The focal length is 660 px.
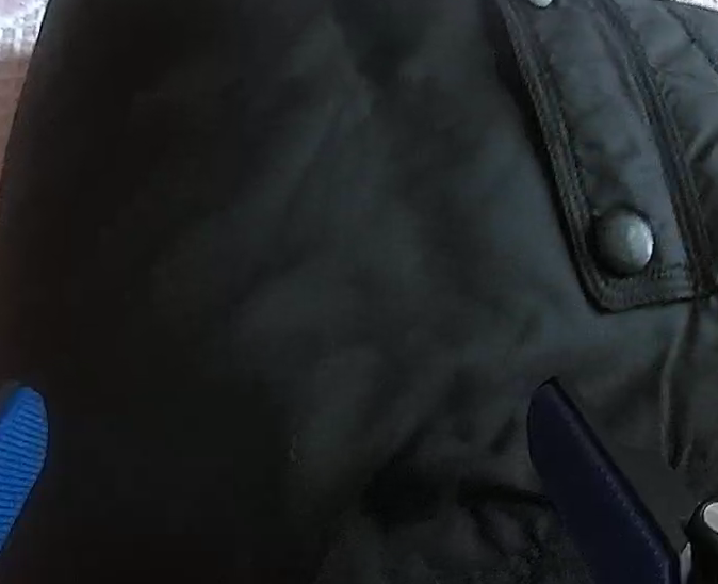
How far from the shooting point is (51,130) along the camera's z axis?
17.6 centimetres

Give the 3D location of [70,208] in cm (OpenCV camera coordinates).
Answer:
(-7.6, -2.1, 16.2)

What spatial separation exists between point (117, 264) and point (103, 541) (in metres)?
0.07

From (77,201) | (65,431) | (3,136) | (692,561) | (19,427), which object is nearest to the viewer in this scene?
(692,561)

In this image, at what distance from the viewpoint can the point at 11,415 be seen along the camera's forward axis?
0.10 m

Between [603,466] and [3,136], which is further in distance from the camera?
[3,136]

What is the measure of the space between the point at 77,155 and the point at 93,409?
0.07 metres

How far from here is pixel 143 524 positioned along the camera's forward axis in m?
0.13

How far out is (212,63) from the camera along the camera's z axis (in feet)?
0.58

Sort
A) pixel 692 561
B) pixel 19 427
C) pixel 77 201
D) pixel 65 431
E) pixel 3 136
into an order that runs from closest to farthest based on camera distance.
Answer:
pixel 692 561 < pixel 19 427 < pixel 65 431 < pixel 77 201 < pixel 3 136

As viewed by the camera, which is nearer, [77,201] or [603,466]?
[603,466]

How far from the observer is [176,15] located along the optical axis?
0.608 feet

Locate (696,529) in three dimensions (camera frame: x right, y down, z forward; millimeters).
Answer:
(45, 32, 75)

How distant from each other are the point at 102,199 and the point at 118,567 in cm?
9.3

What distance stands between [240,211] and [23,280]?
6.1 cm

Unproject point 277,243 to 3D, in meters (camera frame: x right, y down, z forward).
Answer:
(-0.019, -0.011, 0.155)

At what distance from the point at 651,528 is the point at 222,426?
0.09 m

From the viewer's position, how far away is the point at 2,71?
25.3 cm

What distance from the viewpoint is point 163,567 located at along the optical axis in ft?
0.41

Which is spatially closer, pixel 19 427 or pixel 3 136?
pixel 19 427

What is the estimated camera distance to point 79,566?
122 millimetres

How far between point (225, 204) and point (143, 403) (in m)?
0.05

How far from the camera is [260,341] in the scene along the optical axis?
146 mm
